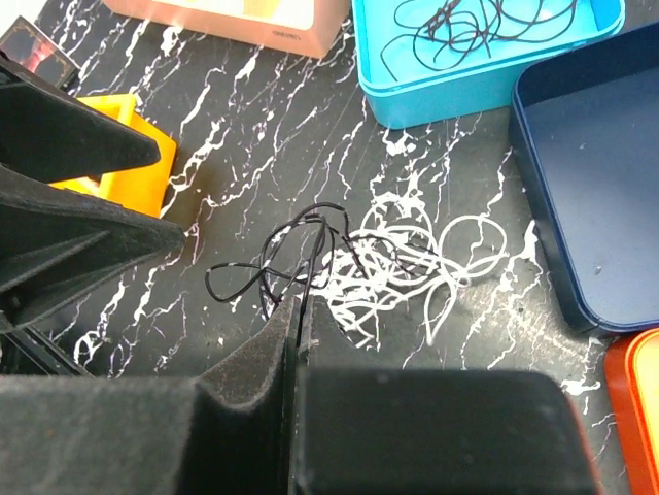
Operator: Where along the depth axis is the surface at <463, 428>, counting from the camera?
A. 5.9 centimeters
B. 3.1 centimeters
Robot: B.
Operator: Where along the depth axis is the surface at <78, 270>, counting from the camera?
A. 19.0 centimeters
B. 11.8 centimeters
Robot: A.
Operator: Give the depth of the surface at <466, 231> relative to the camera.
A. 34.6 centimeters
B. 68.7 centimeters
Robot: A.
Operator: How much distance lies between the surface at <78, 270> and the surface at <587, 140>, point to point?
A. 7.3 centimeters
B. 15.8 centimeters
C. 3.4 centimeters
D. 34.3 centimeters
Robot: D.
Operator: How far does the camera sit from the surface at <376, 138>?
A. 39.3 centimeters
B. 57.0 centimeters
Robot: A.
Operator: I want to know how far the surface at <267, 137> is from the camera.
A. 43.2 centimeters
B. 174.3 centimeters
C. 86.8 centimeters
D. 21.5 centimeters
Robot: A.
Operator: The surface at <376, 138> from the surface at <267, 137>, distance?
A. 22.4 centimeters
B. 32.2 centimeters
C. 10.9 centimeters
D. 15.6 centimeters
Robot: C.
